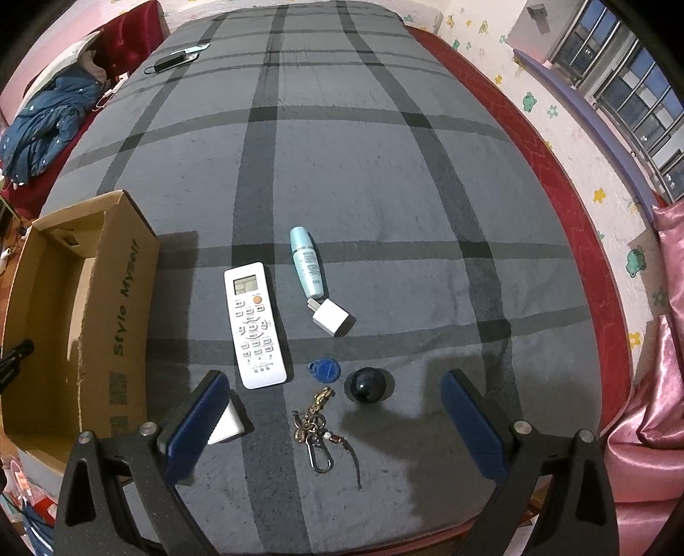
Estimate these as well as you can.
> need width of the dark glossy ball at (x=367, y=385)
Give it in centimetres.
Roughly 3.6 centimetres.
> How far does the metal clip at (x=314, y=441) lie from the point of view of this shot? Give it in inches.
It's roughly 9.5 inches from the lens.
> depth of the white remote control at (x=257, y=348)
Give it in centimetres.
Somewhere near 25.5 centimetres.
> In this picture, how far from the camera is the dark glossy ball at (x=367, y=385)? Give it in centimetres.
The dark glossy ball at (x=367, y=385) sits about 24.3 centimetres away.
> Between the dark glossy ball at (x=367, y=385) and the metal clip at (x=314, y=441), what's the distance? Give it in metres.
It comes to 0.082 metres.
